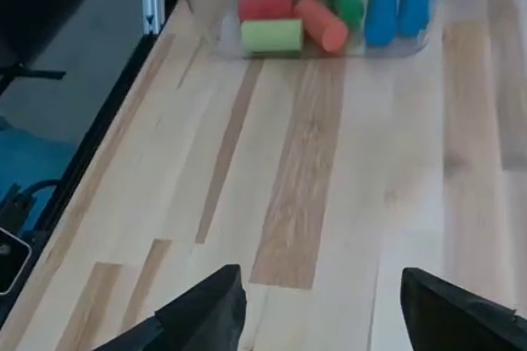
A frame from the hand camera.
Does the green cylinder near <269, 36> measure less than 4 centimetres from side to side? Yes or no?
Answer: Yes
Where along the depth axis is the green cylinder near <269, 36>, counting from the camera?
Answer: 39.2 centimetres
